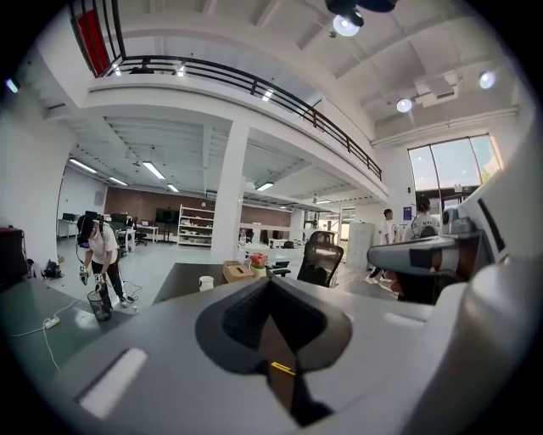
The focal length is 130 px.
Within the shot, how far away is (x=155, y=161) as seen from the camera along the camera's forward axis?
258.4 cm

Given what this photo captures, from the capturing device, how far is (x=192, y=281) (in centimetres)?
67.7

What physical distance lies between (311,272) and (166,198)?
587.1 cm

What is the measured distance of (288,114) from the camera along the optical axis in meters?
1.474

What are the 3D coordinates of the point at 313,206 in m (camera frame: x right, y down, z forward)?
(0.719, -0.173, 2.046)

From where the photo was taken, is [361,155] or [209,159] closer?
[209,159]

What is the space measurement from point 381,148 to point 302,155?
4.984 metres

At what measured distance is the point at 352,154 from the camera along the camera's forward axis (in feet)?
9.324

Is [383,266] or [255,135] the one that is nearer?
[383,266]

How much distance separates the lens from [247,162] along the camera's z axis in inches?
109.30

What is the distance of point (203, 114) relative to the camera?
1088 millimetres

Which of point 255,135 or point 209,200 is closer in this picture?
point 255,135

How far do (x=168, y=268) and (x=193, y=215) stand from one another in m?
2.546

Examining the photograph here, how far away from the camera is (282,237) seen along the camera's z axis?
606.0 cm

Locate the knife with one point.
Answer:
(282, 369)

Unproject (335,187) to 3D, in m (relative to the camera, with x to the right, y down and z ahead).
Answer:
(2.094, -0.960, 3.774)

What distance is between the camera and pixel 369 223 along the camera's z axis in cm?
397.9

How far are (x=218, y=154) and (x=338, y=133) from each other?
289.4cm
